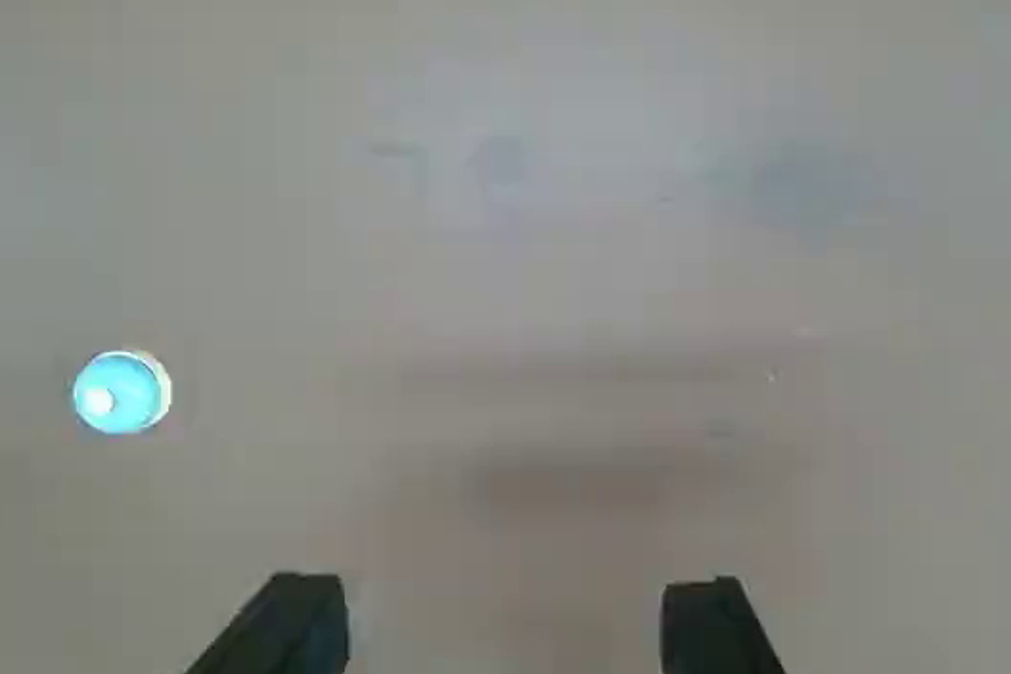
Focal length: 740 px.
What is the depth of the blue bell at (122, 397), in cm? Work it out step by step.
Real size ≈ 6.1 cm
Opposite edges: (122, 351), (122, 433)
Size in the image = 433 - 351 = 82 px
Depth = focal length × real size / size in the image = 740 × 6.1 / 82 = 55.0 cm
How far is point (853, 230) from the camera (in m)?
0.547
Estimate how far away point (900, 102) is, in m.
0.531
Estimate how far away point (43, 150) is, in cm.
53.5
